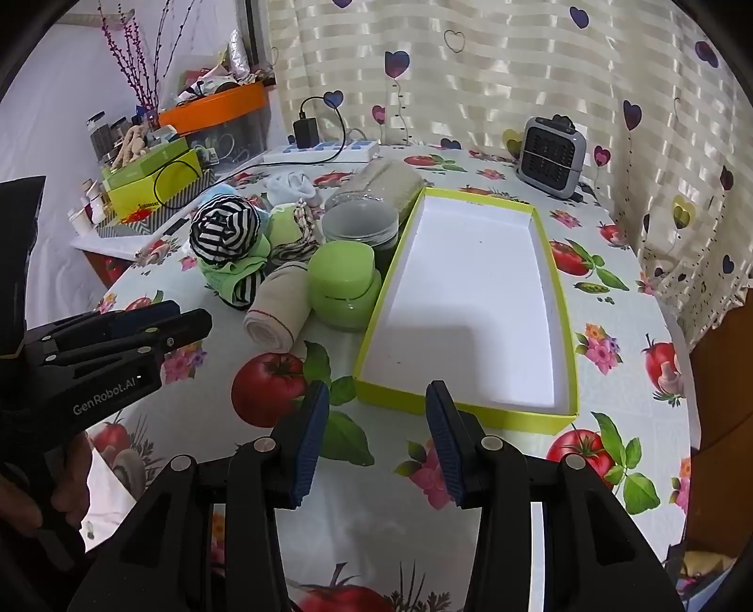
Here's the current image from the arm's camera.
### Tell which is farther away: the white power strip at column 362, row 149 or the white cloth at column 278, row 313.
the white power strip

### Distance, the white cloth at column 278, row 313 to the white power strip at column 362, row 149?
44.2 cm

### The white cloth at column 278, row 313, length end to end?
7.9 cm

